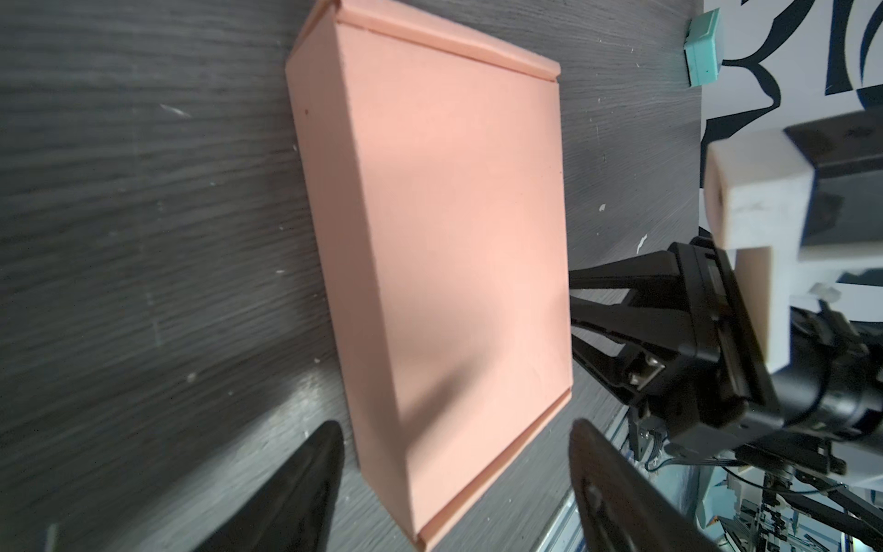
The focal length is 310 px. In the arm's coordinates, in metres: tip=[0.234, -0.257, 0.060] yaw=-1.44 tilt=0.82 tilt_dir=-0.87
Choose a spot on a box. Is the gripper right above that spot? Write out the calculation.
Box: pixel (444, 228)
Going straight down, the gripper lands at: (432, 429)
Gap right in the image ~ 0.004 m
Gap up in the image ~ 0.061 m
Image right, in the arm's axes = (cos(yaw), sin(yaw)) = (cos(-1.44), sin(-1.44)) = (0.130, -0.991)
Image up, in the arm's axes = (-sin(yaw), cos(yaw)) = (0.991, 0.130)
Move = gap right * image right + gap up * image up = 0.004 * (0.130, -0.991) + 0.061 * (0.991, 0.130) = (0.061, 0.004) m
Target = tip + move = (0.234, -0.257) + (0.061, 0.004) = (0.295, -0.253) m
Distance to move = sqrt(0.061**2 + 0.004**2) = 0.061 m
Lined up (within 0.02 m)? 0.061 >= 0.02, so no
